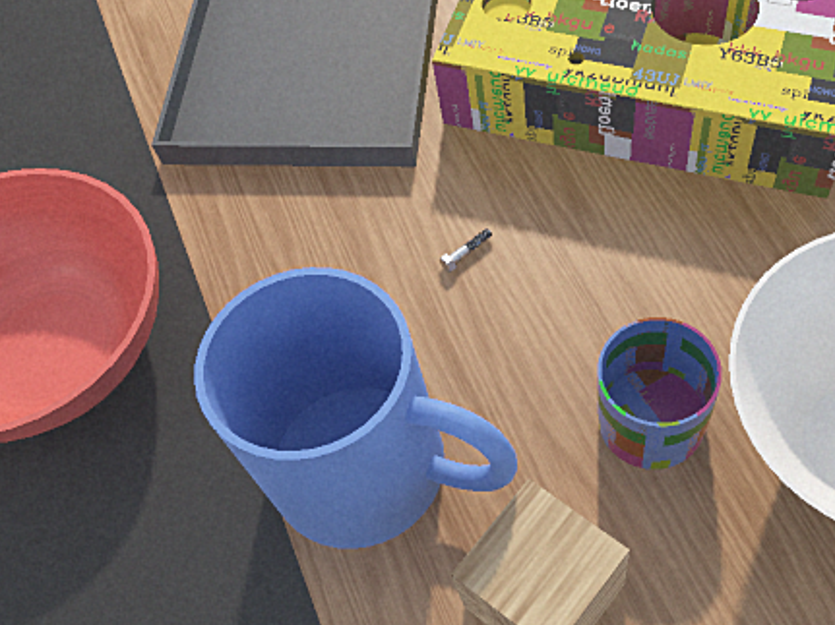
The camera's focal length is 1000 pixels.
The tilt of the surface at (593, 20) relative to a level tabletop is 0 deg.
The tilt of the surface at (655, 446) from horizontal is 89 deg.
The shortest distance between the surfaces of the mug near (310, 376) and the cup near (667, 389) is 42 millimeters.
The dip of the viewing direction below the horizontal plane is 58 deg.
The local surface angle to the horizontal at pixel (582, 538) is 0 deg.
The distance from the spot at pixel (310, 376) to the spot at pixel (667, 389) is 149 millimeters.
